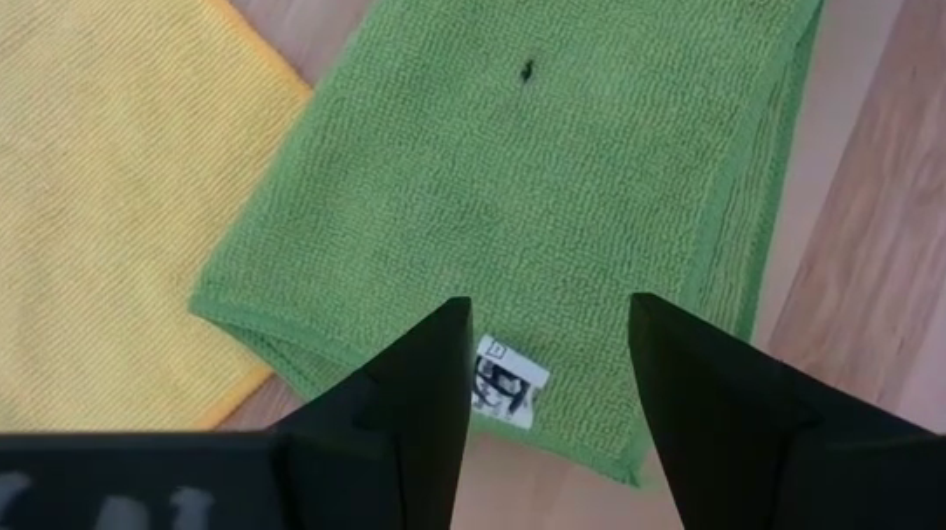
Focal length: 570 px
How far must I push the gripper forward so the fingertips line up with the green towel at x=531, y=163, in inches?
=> Roughly 3.4 in
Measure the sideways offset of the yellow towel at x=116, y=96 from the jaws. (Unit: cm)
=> 14.1 cm left
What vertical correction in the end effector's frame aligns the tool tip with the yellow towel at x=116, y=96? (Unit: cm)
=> 3.0 cm up
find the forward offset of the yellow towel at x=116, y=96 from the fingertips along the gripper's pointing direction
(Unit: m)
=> Roughly 0.099 m
